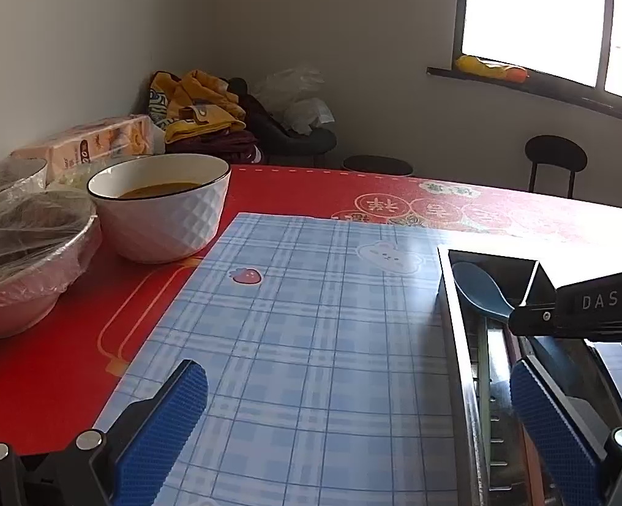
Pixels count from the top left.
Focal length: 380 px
(1) Say which is nearer to the lens: point (480, 180) or point (182, 287).
(1) point (182, 287) (2) point (480, 180)
Solution: 1
(2) 3.8 inches: is point (161, 357) farther than that from the camera?
(1) Yes (2) No
Solution: 1
(3) Depth reading at point (215, 459)?
(1) 3.4 inches (2) 6.6 inches
Solution: 2
(4) What's the spatial distance between point (182, 287) and point (71, 306)?
(1) 4.0 inches (2) 1.9 inches (3) 8.6 inches
Solution: 1
(5) Depth reading at point (71, 306)?
(1) 10.6 inches (2) 5.7 inches
Solution: 1
(6) Which one is less deep in the scene, point (223, 57) or point (336, 505)?
(1) point (223, 57) (2) point (336, 505)
Solution: 2
(7) How far apart are point (336, 505) and point (223, 57) in real space, point to point?
(1) 53.0 inches (2) 151.6 inches (3) 89.6 inches
Solution: 1
(8) What is the true 3D distance from point (161, 357) to point (215, 459)?
(1) 3.4 inches (2) 1.9 inches (3) 6.3 inches
Solution: 1
